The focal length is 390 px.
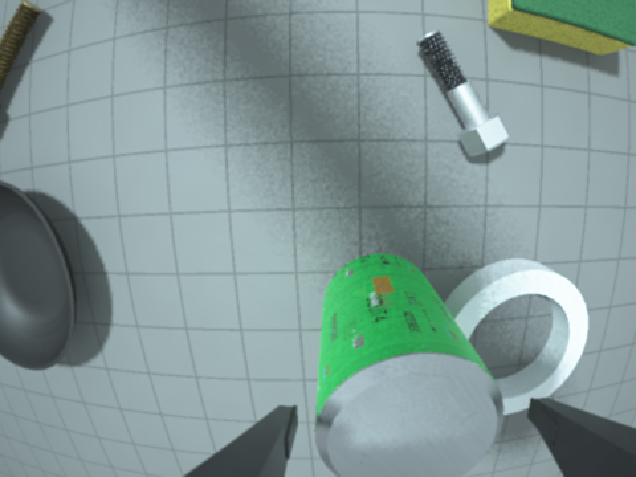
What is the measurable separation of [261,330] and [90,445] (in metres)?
0.220

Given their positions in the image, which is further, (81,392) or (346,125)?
(81,392)

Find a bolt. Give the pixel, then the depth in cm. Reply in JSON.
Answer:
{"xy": [464, 98], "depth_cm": 18.3}

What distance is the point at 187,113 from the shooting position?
0.688ft

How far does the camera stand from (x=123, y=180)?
0.220m

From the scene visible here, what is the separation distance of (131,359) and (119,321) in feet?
0.100

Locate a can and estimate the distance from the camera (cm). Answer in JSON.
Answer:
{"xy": [399, 378], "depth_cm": 10.7}

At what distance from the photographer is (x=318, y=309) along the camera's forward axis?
233 millimetres

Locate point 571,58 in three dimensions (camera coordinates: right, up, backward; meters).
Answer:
(0.159, 0.116, -0.189)

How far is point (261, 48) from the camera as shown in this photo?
0.200 m

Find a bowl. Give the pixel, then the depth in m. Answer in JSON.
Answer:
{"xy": [13, 274], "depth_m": 0.236}

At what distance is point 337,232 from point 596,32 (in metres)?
0.192

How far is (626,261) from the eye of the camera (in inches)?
8.57

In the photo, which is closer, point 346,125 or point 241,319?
point 346,125

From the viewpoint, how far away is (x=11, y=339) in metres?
0.230

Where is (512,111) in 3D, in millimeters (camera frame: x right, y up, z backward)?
(114, 76, -201)

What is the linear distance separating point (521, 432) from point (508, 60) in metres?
0.276

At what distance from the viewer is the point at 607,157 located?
20.2 cm

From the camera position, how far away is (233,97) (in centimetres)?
20.7
